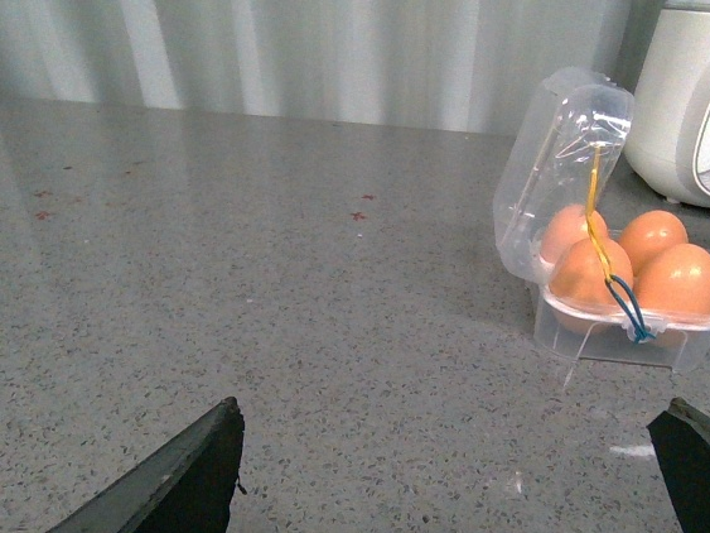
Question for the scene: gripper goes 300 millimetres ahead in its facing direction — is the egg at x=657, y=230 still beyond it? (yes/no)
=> no
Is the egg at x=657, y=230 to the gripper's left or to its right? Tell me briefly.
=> Easy: right.
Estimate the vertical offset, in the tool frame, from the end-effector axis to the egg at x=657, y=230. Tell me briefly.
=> Shift 37 millimetres down.
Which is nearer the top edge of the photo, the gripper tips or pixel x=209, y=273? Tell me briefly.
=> Pixel x=209, y=273 is nearer the top of the photo than the gripper tips.
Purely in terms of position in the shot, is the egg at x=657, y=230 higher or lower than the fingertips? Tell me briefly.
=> The egg at x=657, y=230 is higher in the shot.
